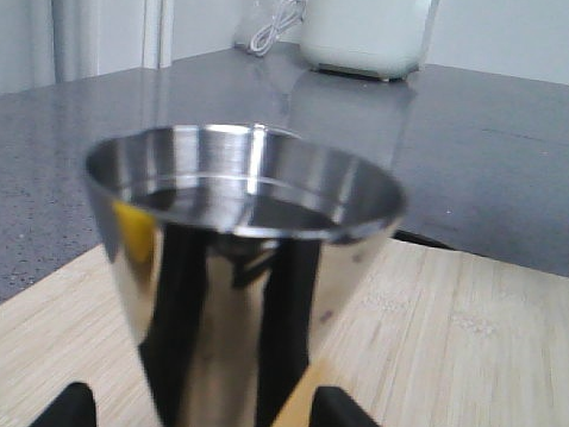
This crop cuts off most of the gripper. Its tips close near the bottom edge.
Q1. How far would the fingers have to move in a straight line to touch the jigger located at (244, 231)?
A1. 2.4in.

